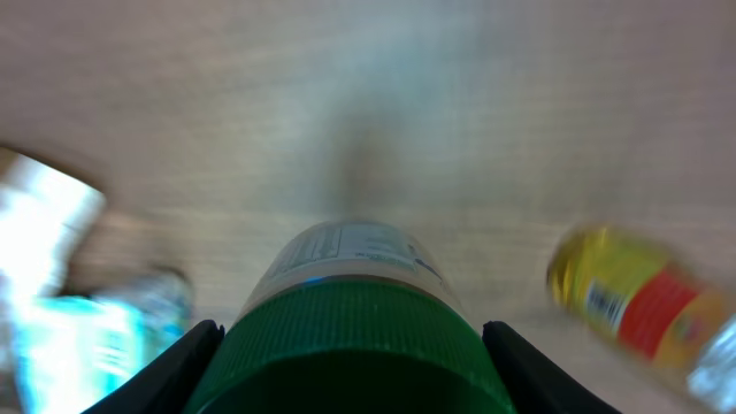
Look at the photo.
How far from the camera would you say point (280, 214) is, in metres? Use a full sentence.
Seen from the camera, point (280, 214) lies at a depth of 0.25 m.
What depth would a depth sensor at the camera report for point (85, 361), in metres? Use a full sentence.
The camera's distance to point (85, 361) comes out to 0.24 m.
Determine the distance from point (85, 361) to point (282, 41). Use metres. Use a full sentence.
Taking depth into account, point (85, 361) and point (282, 41) are 0.24 m apart.
